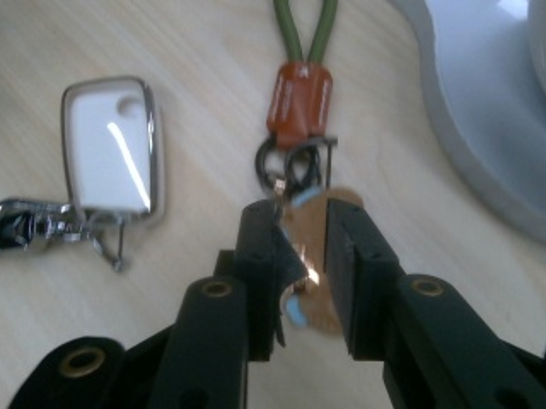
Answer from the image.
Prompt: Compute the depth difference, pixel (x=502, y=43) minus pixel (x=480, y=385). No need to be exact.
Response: 11 cm

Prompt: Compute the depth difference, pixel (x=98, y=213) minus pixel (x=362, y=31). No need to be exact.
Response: -3 cm

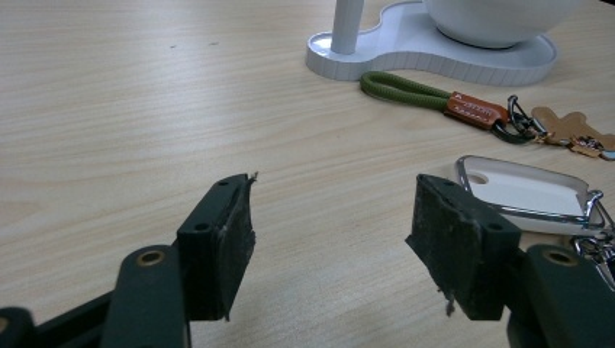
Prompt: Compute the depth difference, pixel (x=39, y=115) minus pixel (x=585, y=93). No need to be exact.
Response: -9 cm

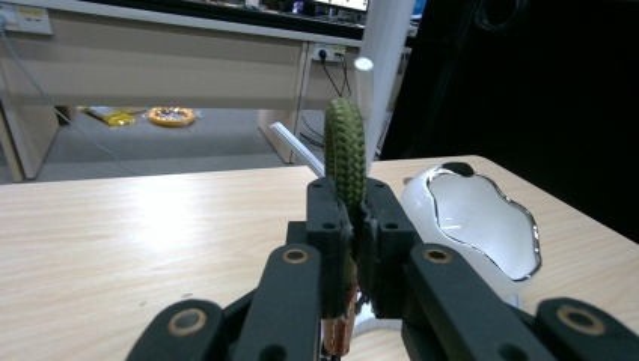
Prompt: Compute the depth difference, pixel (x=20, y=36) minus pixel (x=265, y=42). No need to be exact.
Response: -38 cm

